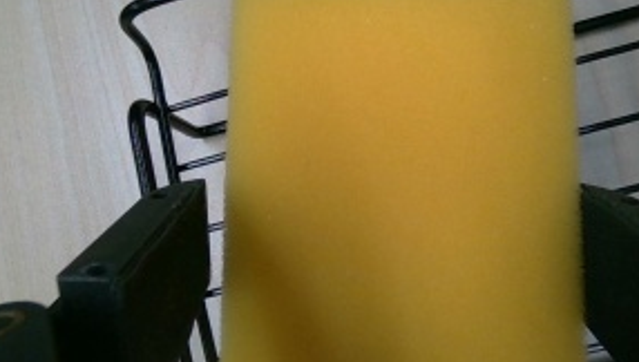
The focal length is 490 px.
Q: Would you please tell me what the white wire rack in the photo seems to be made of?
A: The wire rack is actually black, and it looks like coated metal.
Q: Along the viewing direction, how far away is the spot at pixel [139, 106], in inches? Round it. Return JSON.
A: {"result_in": 5}
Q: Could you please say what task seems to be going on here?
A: Picking up or placing a foam block
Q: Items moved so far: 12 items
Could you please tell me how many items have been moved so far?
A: 12 items
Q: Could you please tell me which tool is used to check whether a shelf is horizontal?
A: A spirit level
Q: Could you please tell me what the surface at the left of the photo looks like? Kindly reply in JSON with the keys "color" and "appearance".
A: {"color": "light beige", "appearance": "wood grain"}
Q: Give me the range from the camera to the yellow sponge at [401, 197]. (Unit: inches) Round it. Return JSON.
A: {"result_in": 3}
